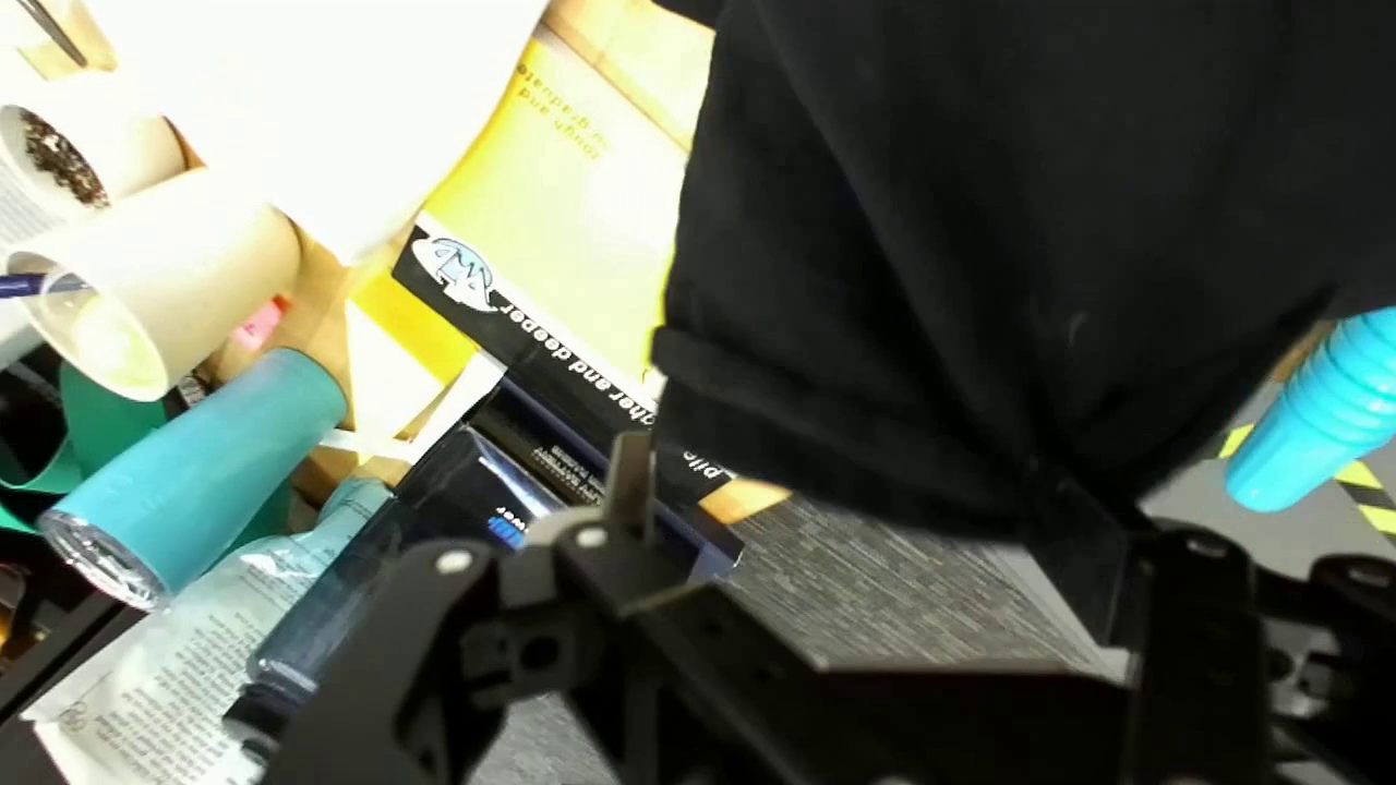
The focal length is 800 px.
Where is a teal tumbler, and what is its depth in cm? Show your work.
Pixel: (207, 469)
Endpoints: (162, 425), (245, 530)
Size in pixels = √((245 - 162)² + (530 - 425)²) = 134 px
Physical size ≈ 8.3 cm
Depth = focal length × physical size / size in pixels = 800 × 8.3 / 134 = 49.6 cm
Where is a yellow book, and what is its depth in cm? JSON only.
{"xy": [579, 185], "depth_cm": 38.1}
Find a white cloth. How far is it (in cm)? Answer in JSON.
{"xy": [317, 99], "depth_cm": 35.7}
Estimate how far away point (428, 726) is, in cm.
8.5
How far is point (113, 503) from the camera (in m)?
0.456
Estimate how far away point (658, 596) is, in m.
0.098
